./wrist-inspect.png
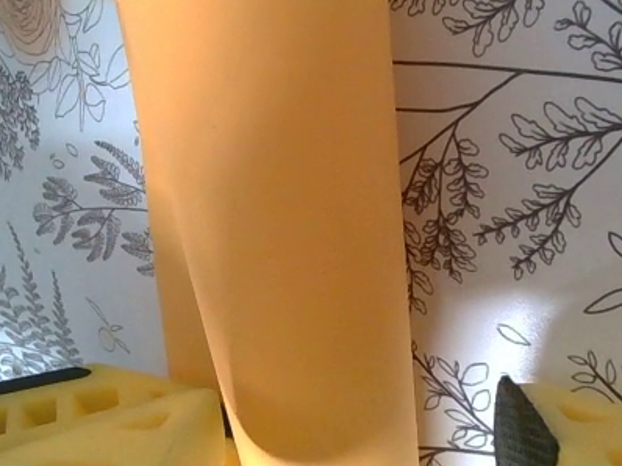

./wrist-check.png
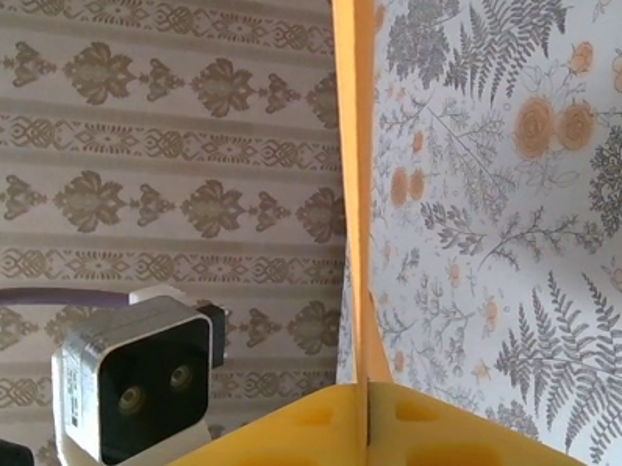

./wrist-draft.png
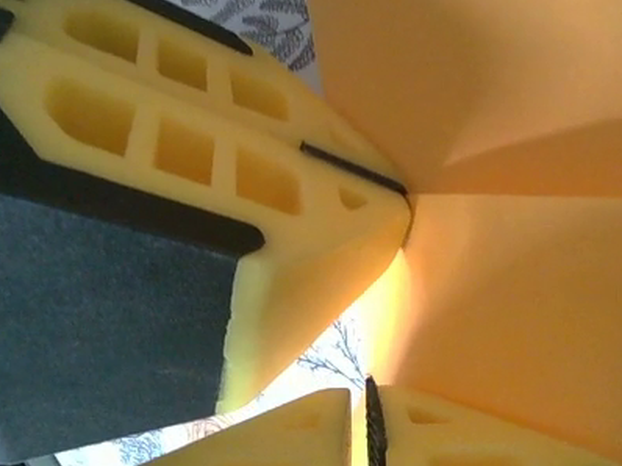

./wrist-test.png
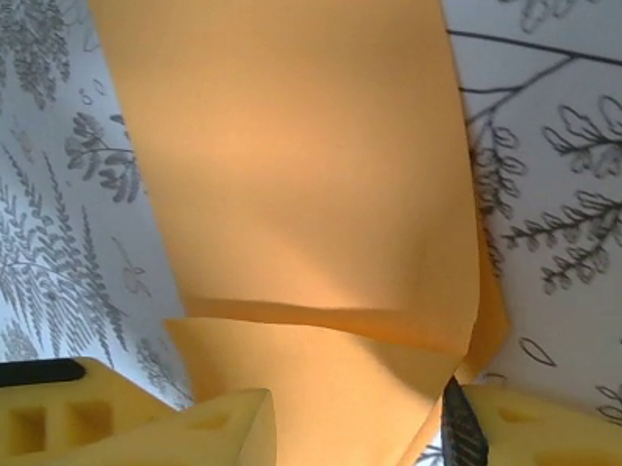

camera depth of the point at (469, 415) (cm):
8.0
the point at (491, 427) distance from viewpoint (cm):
7.5
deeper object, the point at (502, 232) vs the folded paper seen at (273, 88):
folded paper seen at (273, 88)
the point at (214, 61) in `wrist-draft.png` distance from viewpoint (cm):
9.4
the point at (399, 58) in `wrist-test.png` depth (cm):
8.8
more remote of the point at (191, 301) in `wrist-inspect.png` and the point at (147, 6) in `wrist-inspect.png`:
point at (191, 301) in `wrist-inspect.png`
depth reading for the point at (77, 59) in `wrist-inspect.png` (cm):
15.9
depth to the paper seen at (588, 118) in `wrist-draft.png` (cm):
7.7
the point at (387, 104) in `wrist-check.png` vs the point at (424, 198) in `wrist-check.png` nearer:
point at (424, 198) in `wrist-check.png`
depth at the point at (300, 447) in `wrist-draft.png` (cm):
7.3
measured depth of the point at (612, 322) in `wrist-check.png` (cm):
31.2
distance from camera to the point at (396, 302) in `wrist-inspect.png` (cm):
9.9
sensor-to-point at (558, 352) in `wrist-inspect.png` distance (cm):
9.4
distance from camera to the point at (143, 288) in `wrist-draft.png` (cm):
6.8
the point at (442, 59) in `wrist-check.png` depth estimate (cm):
50.4
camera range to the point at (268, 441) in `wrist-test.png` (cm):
9.4
